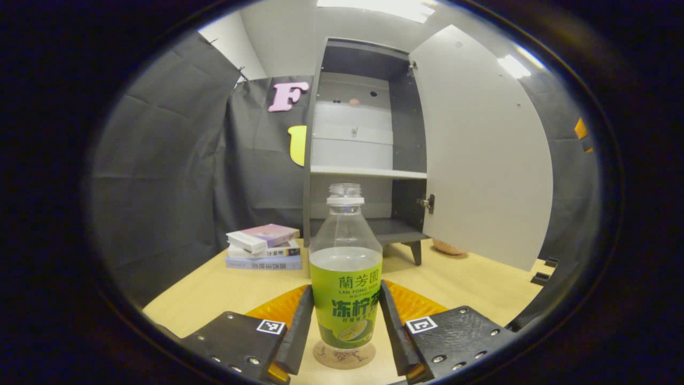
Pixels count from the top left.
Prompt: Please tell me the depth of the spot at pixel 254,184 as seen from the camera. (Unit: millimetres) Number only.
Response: 912

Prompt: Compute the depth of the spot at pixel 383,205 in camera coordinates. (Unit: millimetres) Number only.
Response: 737

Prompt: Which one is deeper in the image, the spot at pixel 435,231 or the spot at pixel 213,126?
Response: spot at pixel 213,126

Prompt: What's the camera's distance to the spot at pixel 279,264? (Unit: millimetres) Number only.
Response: 492

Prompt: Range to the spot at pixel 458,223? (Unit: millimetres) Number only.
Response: 355

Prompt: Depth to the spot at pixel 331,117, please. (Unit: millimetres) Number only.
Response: 699

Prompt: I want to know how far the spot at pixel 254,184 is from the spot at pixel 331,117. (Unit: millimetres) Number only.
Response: 607

